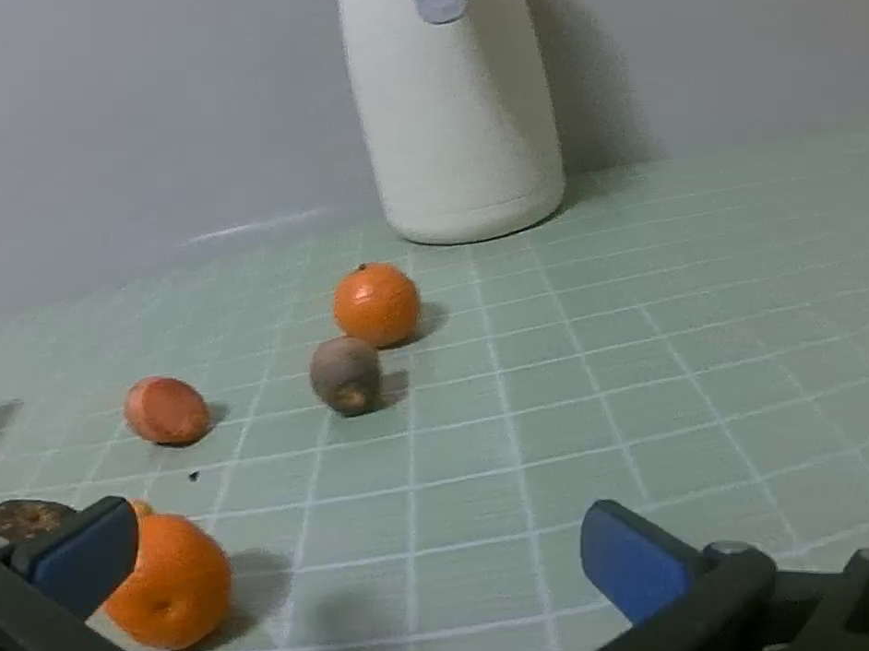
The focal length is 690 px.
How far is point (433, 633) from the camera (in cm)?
17.0
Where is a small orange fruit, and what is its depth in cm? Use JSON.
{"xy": [375, 304], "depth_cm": 31.8}
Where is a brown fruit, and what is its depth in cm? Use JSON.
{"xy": [165, 408], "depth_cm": 29.0}
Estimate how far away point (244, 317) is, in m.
0.418
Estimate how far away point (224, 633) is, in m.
0.189
